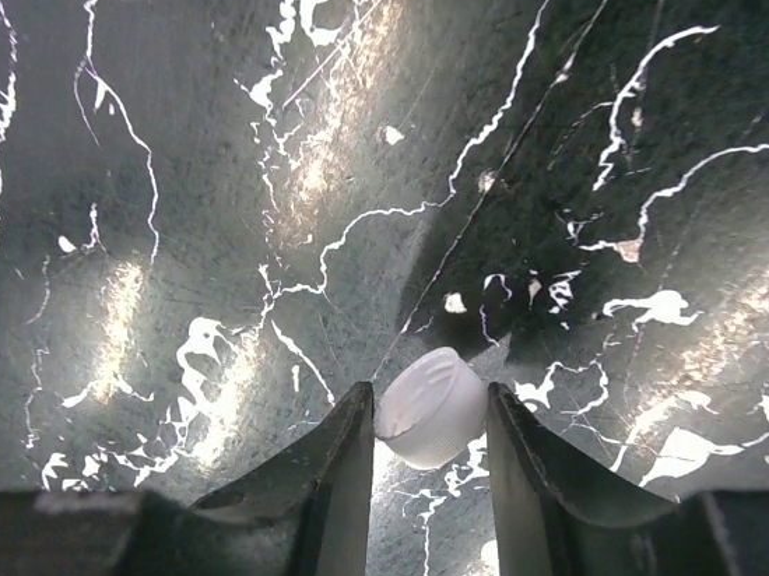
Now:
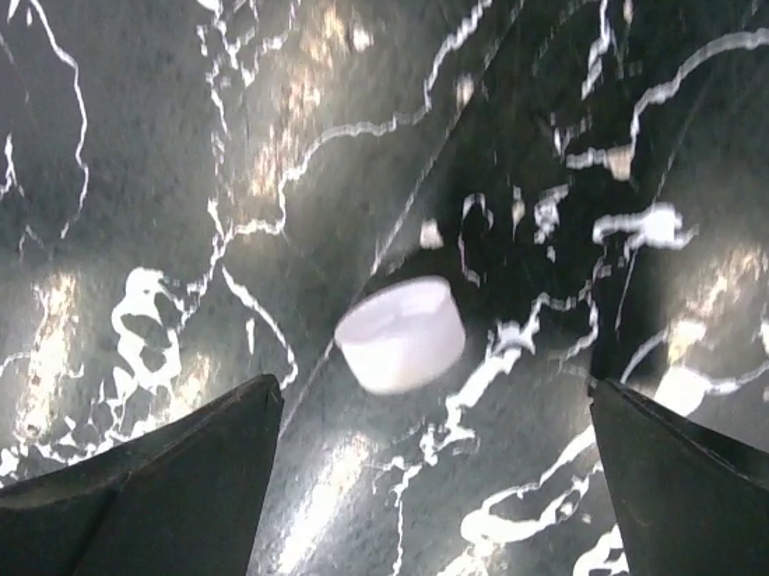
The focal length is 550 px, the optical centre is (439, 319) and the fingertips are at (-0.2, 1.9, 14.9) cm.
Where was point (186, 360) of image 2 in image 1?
[240, 393]
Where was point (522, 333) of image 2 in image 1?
[537, 389]
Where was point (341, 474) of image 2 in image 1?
[375, 498]
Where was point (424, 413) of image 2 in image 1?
[448, 452]
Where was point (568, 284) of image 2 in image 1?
[580, 350]
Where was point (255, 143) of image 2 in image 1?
[300, 218]
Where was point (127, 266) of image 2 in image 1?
[190, 314]
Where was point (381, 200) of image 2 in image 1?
[410, 270]
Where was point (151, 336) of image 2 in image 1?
[210, 372]
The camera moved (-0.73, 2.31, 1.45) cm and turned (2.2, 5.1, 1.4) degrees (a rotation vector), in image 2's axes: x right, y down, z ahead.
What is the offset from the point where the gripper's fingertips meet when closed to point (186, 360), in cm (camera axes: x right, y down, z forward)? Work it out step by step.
Match in image 1: (240, 393)
Lens distortion: small
Corrected for the turn = (240, 393) rotated by (-2.2, -5.1, -1.4) degrees = (183, 424)
Disparity in y = 424 − 360 = 64 px
Pixels from centre = 424 − 319 = 105 px
Depth = (focal length × move down − pixels from centre × move ahead) / disparity = (550 × 2.31 − 105 × 1.45) / 64 = (1270.5 − 152.25) / 64 = 1118.25 / 64 = 17.5 cm
Right of the camera = (x − centre x) × depth / focal length = (186 − 439) × 17.5 / 550 = -8.1 cm
Down from the camera = (y − centre y) × depth / focal length = (360 − 319) × 17.5 / 550 = 1.3 cm
From the fingertips = (right, down, depth) − fingertips = (-8.1, 1.3, 17.5) − (-0.2, 1.9, 14.9) = (-7.9, -0.6, 2.6) cm
Between the fingers? no
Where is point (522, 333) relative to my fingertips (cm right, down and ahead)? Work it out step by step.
Match in image 1: (537, 389)
Lens distortion: small
Corrected for the turn = (537, 389) rotated by (-2.2, -5.1, -1.4) degrees = (489, 408)
Disparity in y = 408 − 333 = 75 px
Pixels from centre = 408 − 319 = 89 px
Depth = (focal length × move down − pixels from centre × move ahead) / disparity = (550 × 2.31 − 89 × 1.45) / 75 = (1270.5 − 129.05) / 75 = 1141.45 / 75 = 15.2 cm
Right of the camera = (x − centre x) × depth / focal length = (522 − 439) × 15.2 / 550 = 2.3 cm
Down from the camera = (y − centre y) × depth / focal length = (333 − 319) × 15.2 / 550 = 0.4 cm
From the fingertips = (right, down, depth) − fingertips = (2.3, 0.4, 15.2) − (-0.2, 1.9, 14.9) = (2.5, -1.5, 0.3) cm
Between the fingers? maybe
